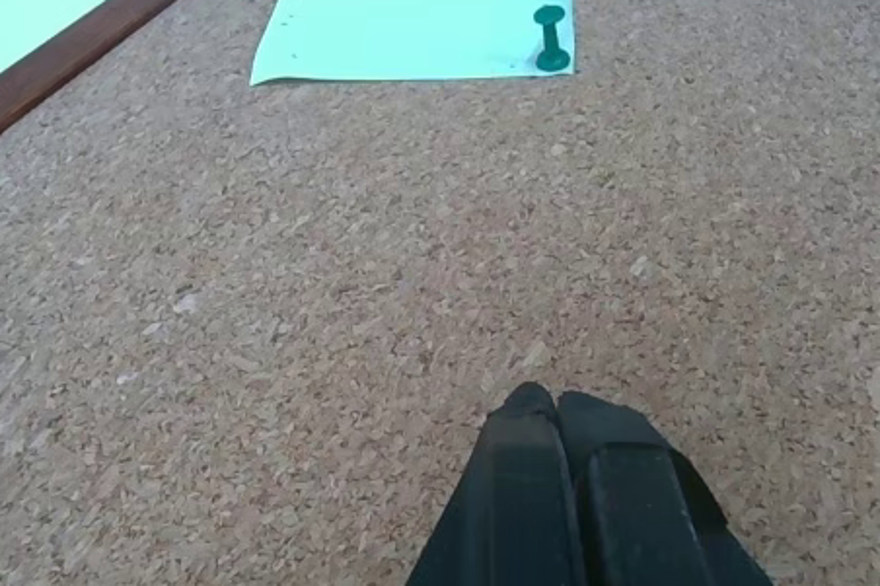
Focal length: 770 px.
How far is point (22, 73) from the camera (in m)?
0.195
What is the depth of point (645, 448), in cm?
8.0
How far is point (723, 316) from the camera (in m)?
0.123
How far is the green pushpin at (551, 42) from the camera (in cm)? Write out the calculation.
Real span ≈ 1.6 cm
Endpoints: (550, 4), (553, 70)
Span in pixels = √((553 − 550)² + (70 − 4)²) = 66 px
Depth = focal length × real span ÷ span in pixels = 770 × 1.6 ÷ 66 = 18.7 cm
